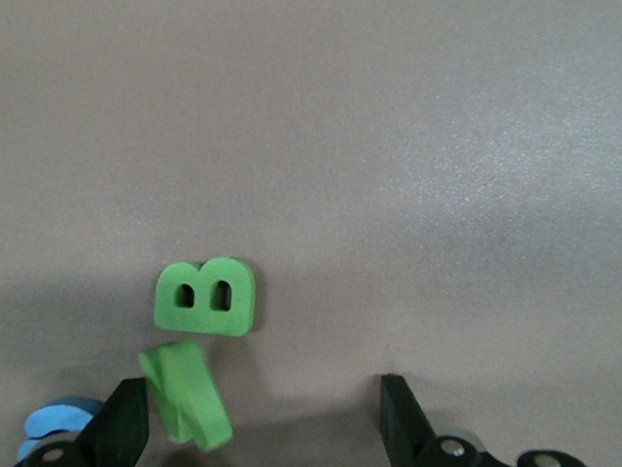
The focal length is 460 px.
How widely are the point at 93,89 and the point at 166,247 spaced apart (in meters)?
0.063

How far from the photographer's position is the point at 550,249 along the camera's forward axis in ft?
0.497

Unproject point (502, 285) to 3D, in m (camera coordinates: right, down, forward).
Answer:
(0.062, 0.017, 0.152)

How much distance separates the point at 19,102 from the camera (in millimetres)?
160

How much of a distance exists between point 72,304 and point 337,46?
0.421ft

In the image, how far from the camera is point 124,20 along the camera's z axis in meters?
0.159

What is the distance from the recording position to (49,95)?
16.0cm

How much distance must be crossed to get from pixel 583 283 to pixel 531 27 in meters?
0.086

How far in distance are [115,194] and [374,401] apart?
11.3cm

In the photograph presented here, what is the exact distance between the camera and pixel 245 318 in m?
0.145

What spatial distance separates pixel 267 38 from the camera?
0.157 meters

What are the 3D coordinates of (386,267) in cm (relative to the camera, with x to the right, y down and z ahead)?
(2.5, 1.1, 15.3)

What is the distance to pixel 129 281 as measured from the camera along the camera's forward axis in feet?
0.515

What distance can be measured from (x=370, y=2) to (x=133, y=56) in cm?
8.5

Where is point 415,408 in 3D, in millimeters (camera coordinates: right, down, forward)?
(29, 49, 130)

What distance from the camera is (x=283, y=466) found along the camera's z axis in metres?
0.153

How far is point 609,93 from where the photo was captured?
0.498 ft

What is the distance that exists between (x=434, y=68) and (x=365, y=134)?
3.2 centimetres
